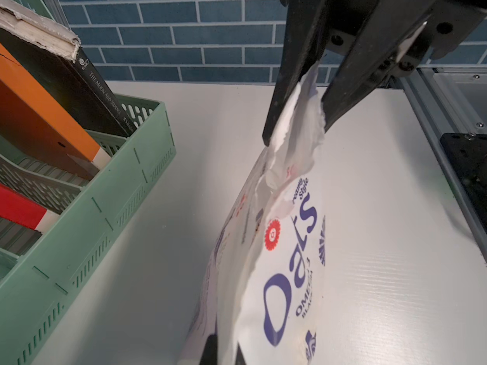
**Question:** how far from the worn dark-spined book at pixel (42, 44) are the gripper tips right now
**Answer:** approx 25.5cm

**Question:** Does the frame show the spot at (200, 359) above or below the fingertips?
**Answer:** below

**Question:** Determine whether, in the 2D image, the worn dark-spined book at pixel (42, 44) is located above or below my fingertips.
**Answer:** above

